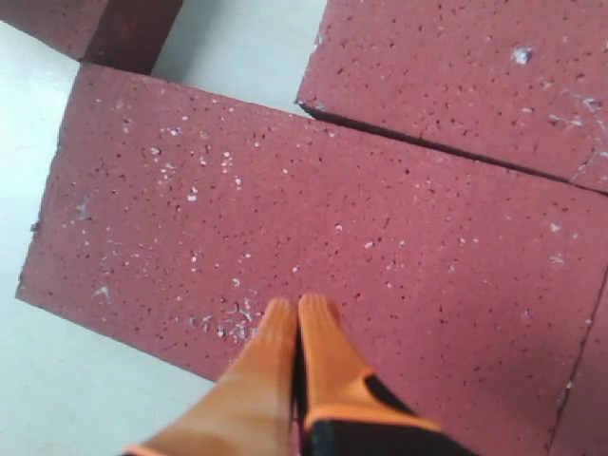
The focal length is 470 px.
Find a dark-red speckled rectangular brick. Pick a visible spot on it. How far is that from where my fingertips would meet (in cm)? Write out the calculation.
Where the fingertips would meet: at (300, 332), depth ≈ 12.0 cm
Dark-red speckled rectangular brick: at (195, 204), depth ≈ 20.5 cm
Ahead = object depth - fingertip depth = 20.5 - 12.0 = 8.5 cm
Right of the fingertips ≈ -4.6 cm
Down from the fingertips ≈ -3.3 cm
Straight-line distance = √(ahead² + right² + down²) = √(8.5² + (-4.6)² + (-3.3)²) = 10.2 cm
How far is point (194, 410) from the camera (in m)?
0.070
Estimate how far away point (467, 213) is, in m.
0.176
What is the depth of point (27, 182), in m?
0.286
